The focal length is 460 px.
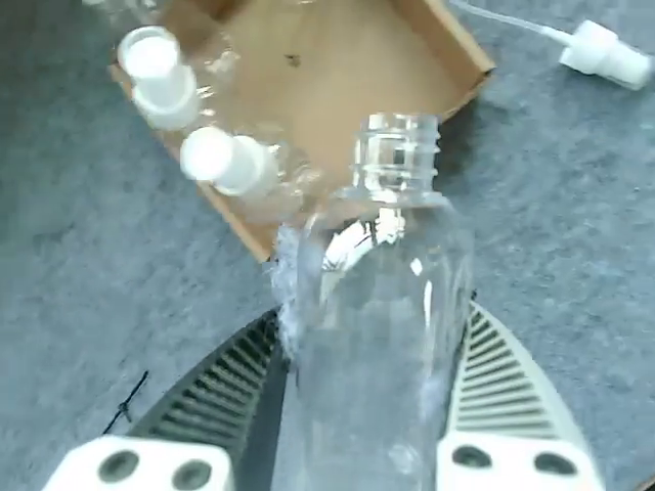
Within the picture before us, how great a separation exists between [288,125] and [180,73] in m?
0.128

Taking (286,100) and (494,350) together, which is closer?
(494,350)

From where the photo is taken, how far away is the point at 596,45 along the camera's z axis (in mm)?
234

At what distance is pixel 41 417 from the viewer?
0.336 metres

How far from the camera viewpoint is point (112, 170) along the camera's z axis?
0.315 meters

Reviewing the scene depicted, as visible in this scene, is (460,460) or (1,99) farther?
(1,99)

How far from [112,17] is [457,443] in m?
0.342

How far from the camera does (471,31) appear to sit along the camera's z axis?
0.862 ft

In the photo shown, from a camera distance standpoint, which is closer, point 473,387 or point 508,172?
point 473,387

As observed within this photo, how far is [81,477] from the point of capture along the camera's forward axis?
72 mm

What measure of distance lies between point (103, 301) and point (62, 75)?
159 mm

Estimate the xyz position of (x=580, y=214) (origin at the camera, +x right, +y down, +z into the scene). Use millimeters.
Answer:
(140, -17, 256)

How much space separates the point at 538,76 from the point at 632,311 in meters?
0.139

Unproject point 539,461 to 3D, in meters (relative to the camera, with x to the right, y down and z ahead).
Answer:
(0.034, 0.034, 0.074)

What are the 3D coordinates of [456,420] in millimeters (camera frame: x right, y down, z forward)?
(24, 32, 86)

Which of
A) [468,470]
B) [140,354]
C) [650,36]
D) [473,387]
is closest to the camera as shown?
[468,470]

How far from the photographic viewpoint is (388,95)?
272mm

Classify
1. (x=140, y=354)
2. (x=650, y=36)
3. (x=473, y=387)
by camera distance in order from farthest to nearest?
(x=140, y=354), (x=650, y=36), (x=473, y=387)

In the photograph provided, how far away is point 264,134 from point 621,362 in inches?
9.62

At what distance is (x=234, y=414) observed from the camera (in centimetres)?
9.1

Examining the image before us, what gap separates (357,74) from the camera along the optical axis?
275 millimetres

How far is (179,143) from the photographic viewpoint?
0.836 ft

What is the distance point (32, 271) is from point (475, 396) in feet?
1.115
